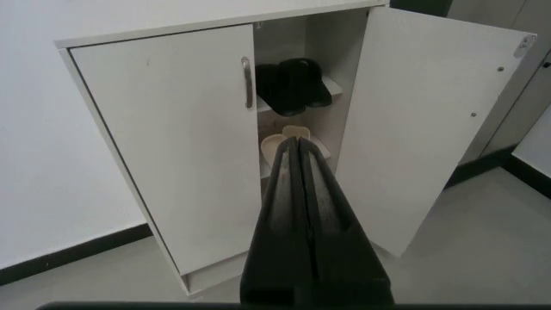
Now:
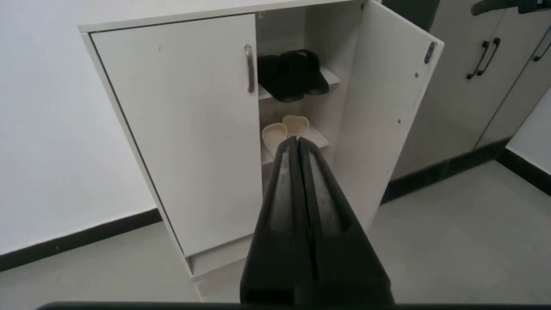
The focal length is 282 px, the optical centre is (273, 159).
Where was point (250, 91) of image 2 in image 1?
[248, 106]
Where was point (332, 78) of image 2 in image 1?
[335, 88]
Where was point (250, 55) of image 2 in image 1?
[247, 67]
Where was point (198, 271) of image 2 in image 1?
[195, 289]
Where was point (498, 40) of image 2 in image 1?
hidden
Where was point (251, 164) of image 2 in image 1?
[250, 179]
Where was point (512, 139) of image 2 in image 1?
[519, 145]
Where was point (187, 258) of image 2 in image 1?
[183, 276]
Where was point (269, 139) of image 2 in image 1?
[268, 150]
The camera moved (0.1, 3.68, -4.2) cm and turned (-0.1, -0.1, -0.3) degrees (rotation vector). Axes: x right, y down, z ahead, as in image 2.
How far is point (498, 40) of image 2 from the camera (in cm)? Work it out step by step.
Match in image 1: hidden, so can't triangulate
Depth ≈ 82.2 cm
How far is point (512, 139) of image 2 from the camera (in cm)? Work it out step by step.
Match in image 1: (519, 145)
Lens distortion: small
With the camera's turn undone = (519, 145) rotated by (0.1, 0.1, 0.3) degrees = (520, 146)
Shift in x = 520 − 512 = 8 px, too small to triangulate
Depth ≈ 132.8 cm
